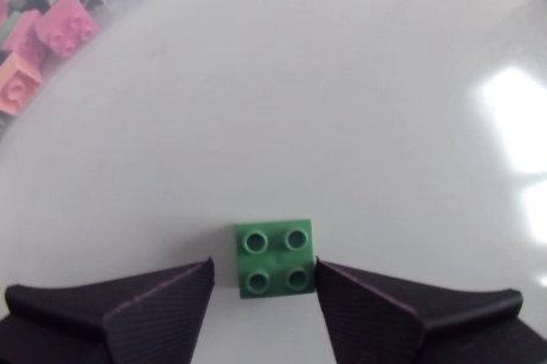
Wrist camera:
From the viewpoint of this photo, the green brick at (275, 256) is 10.2 centimeters away.
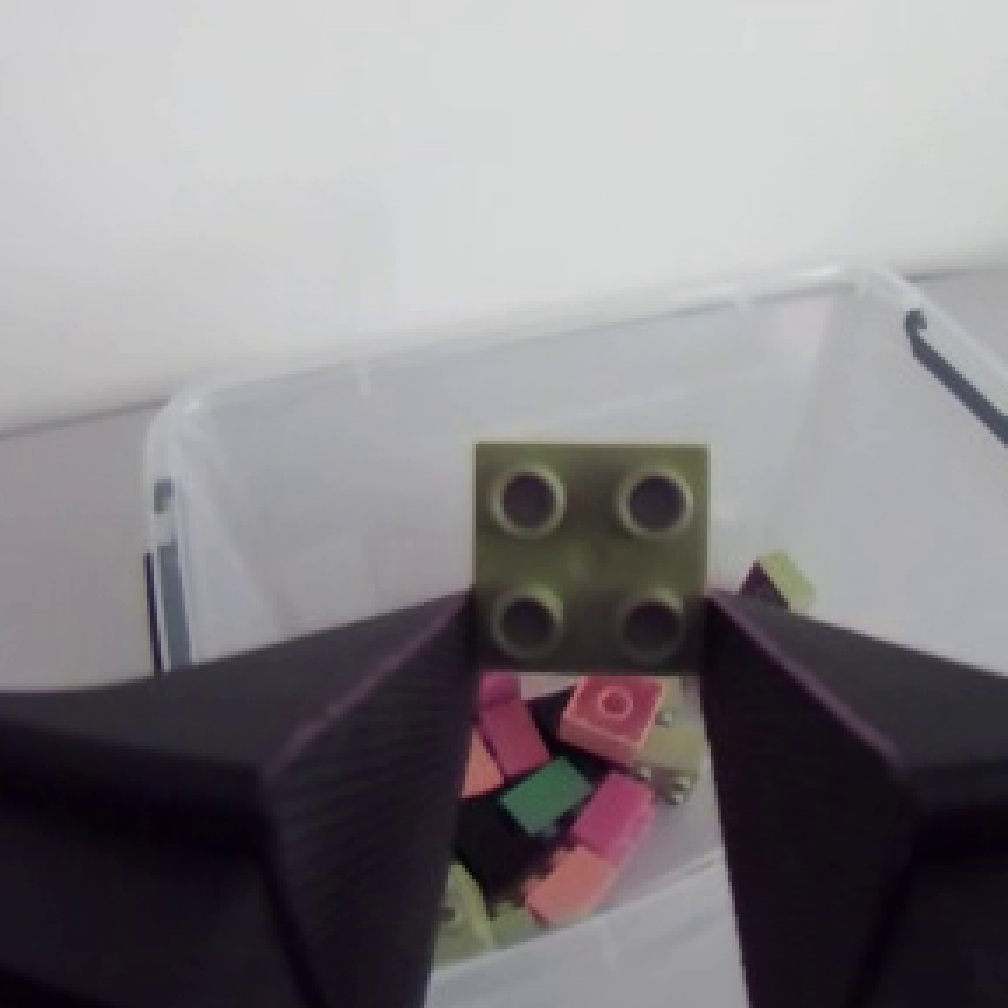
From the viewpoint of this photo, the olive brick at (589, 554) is 10.0 centimeters away.
